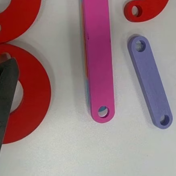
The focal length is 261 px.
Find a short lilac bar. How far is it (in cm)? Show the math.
Location: (149, 82)
Edge pixels: (135, 35), (165, 128)
Size in pixels = √((165 − 135)² + (128 − 35)²) = 98 px
Physical size ≈ 8.8 cm
Distance = focal length × physical size / size in pixels = 261 × 8.8 / 98 = 23.4 cm
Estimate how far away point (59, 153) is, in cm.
20.9
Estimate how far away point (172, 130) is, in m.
0.247
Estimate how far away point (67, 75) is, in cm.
20.5
